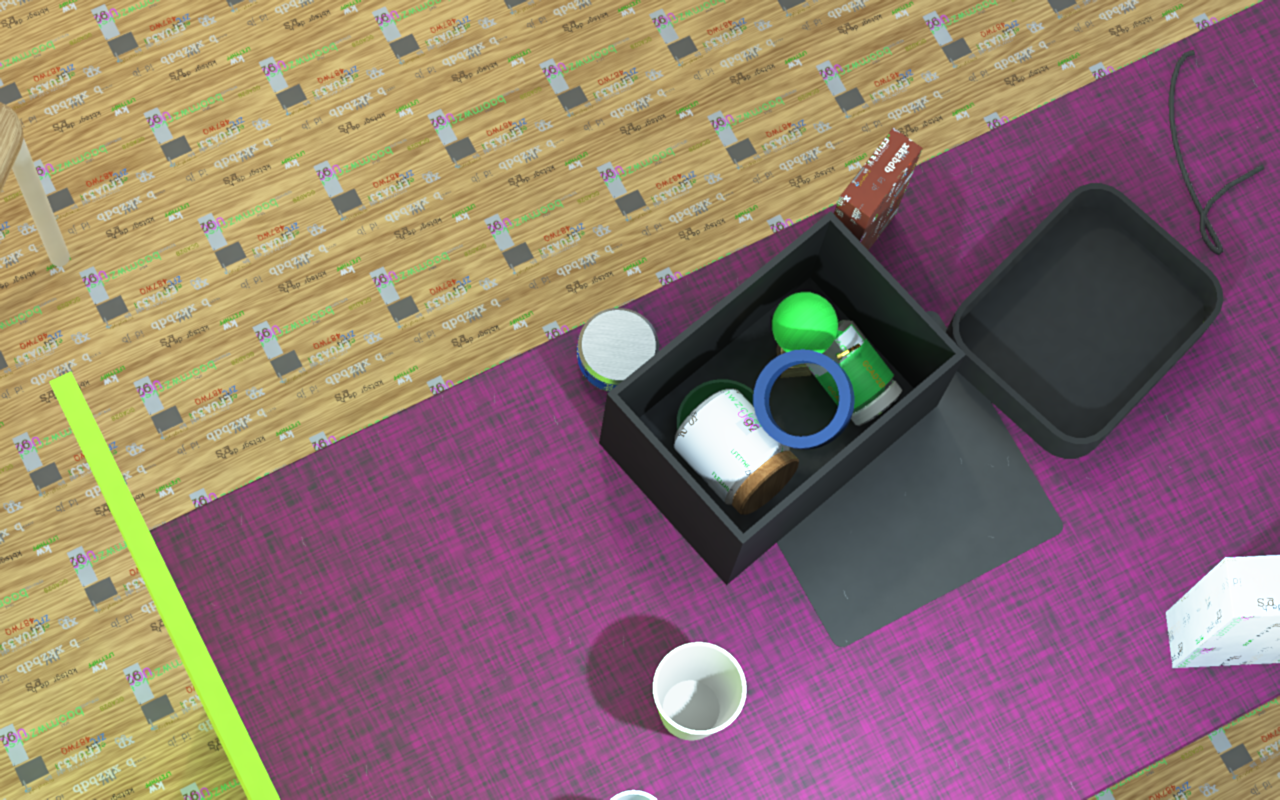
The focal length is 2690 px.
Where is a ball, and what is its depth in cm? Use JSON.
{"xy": [805, 323], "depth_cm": 270.2}
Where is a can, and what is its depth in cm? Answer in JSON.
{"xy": [615, 346], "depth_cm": 279.9}
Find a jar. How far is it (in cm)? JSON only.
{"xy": [735, 452], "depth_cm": 268.3}
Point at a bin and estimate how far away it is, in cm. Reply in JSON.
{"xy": [1083, 320], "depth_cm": 287.4}
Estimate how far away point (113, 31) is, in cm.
389.7
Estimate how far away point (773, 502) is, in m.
2.791
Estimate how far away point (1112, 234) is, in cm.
290.6
